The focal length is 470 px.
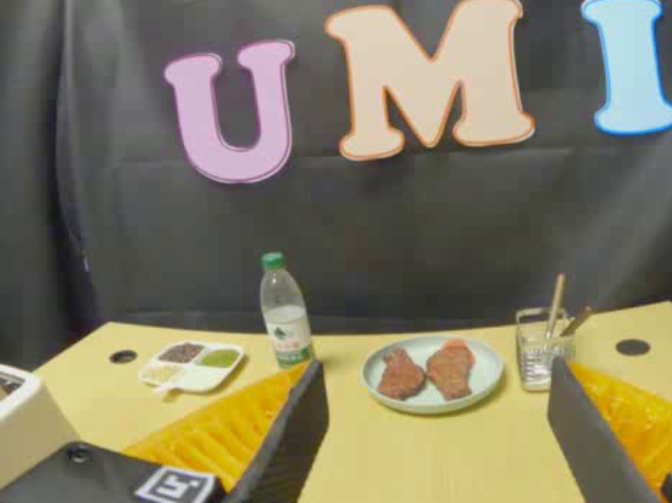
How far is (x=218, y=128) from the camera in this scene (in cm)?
95.4

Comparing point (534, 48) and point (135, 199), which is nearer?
point (534, 48)

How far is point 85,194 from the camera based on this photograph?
1.027 m

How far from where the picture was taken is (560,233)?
84.7cm

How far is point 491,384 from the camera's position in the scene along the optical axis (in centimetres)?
59.6

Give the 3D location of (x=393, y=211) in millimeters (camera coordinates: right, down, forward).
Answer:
(112, -88, 917)

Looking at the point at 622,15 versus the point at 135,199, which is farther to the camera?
the point at 135,199

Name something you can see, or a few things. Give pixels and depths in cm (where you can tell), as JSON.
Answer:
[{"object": "glass", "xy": [543, 351]}, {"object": "divided dish", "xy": [190, 365], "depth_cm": 76.8}, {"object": "bottle", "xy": [285, 316], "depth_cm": 68.6}, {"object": "counter", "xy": [409, 470], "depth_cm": 48.7}]

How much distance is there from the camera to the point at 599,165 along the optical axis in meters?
0.790

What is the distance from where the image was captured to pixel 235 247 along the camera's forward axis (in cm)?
102.0

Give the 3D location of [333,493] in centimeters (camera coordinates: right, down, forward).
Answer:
(-2.1, 30.8, 46.2)

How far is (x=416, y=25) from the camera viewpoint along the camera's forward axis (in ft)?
2.634

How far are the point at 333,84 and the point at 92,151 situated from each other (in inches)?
24.27

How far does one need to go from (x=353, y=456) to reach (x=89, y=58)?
43.82 inches

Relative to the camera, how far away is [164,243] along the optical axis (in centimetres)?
104.9

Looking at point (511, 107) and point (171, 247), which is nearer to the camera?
point (511, 107)

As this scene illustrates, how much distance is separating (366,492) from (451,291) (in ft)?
1.852

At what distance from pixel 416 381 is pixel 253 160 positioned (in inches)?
23.37
